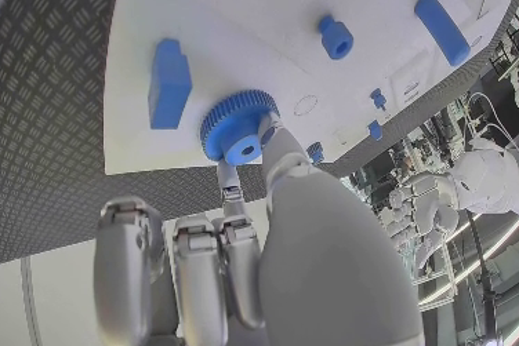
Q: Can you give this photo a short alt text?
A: Robot hand gripping a blue gear
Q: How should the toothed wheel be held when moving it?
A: Grip it gently but firmly on opposite sides and keep it level so it doesn't slip.
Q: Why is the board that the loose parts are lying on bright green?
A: It isn't green; it's white.
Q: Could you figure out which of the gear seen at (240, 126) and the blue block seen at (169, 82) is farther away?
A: the gear
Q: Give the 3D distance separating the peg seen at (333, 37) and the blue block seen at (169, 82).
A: 68 mm
